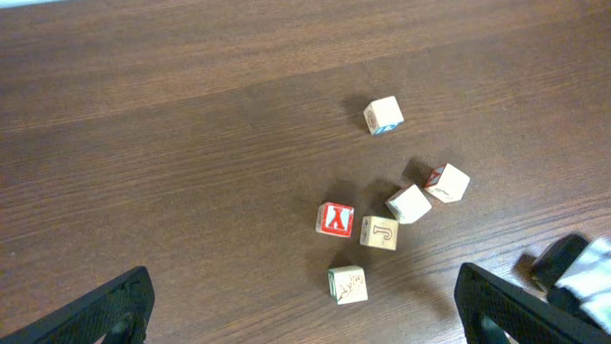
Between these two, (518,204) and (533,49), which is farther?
(533,49)

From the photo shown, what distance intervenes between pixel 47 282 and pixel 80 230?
2.10 inches

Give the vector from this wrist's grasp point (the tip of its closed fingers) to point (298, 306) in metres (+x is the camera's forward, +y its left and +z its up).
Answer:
(0.224, 0.008, -0.104)

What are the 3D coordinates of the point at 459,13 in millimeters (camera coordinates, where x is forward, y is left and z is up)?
(427, -212, 221)

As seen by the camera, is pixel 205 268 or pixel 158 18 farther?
pixel 158 18

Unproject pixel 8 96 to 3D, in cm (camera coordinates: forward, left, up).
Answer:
(32.1, 31.3, 7.9)

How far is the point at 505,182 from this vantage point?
0.383m

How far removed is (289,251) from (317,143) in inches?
4.91

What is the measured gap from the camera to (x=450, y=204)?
0.366 m

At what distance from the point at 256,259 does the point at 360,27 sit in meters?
0.314

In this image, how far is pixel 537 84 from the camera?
16.60 inches

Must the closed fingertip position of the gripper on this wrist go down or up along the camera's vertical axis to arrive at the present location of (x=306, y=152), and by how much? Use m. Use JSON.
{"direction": "up", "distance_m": 0.057}

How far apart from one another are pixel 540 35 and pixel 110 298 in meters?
0.577

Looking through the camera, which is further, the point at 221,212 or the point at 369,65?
the point at 369,65

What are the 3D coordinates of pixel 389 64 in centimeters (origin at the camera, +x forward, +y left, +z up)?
(39.4, -10.5, 13.8)

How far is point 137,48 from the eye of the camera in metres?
0.352

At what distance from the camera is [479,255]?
0.359 m

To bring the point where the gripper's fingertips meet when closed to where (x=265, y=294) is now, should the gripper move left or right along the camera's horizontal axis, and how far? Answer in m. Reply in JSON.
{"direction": "left", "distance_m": 0.041}

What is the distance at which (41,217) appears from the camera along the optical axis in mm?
303

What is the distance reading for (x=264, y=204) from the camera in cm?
33.6

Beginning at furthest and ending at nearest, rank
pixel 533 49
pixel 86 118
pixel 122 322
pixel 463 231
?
pixel 533 49 → pixel 463 231 → pixel 86 118 → pixel 122 322

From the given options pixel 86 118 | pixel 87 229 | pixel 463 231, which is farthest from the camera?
pixel 463 231

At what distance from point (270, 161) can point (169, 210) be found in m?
0.117

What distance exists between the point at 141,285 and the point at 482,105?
0.435 metres

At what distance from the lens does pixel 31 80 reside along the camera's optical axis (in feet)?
1.076

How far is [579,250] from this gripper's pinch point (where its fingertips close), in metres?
0.205

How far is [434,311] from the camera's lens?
1.111ft
